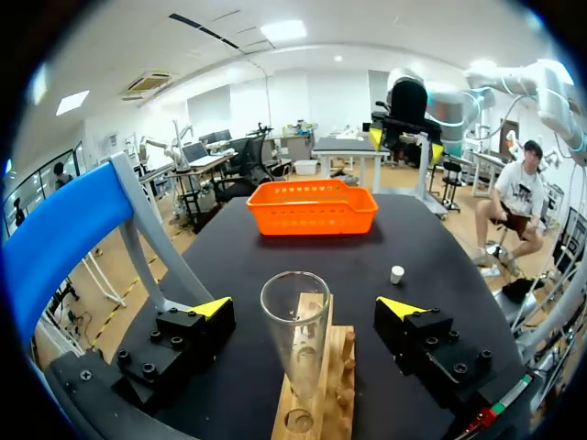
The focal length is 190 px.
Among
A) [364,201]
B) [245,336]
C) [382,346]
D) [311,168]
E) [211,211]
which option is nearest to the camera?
[382,346]

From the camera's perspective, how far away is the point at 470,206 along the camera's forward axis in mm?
2139

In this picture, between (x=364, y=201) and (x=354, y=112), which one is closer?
(x=364, y=201)

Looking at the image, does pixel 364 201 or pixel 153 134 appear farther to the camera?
pixel 153 134

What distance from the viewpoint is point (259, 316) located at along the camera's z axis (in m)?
0.273

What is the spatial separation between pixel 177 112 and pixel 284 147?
407.9cm

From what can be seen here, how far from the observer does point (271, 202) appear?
1.818 feet

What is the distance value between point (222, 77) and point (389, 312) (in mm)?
5272

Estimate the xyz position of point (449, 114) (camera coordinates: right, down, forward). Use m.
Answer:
(0.365, -0.287, 0.315)

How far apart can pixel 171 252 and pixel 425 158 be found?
2474mm

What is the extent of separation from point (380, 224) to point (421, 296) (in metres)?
0.240

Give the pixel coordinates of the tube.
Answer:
(295, 330)

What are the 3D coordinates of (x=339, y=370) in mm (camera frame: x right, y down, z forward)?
(43, 165, 181)

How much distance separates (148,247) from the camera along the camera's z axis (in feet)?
6.091

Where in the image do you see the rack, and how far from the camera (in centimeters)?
(340, 384), 16.4 centimeters

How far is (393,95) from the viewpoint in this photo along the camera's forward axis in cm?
26.0

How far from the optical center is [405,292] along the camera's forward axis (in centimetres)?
28.5

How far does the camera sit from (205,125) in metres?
4.741

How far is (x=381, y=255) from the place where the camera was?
0.374 meters
